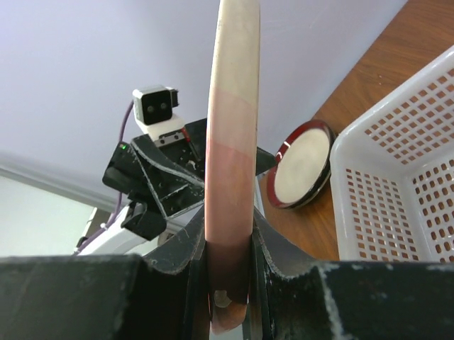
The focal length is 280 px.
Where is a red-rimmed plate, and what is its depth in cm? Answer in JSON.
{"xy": [301, 173], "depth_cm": 59.1}
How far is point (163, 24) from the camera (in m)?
0.569
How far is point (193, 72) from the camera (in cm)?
63.1
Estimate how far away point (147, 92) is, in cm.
33.6
